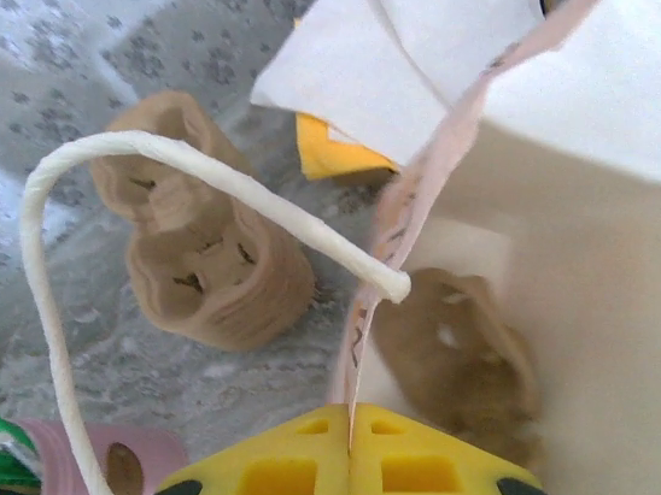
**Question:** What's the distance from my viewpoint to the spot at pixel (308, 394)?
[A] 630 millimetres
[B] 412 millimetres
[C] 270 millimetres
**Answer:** B

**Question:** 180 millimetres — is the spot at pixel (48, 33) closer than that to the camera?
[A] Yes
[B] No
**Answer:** B

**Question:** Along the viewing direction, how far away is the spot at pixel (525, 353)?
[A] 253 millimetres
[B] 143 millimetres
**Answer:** A

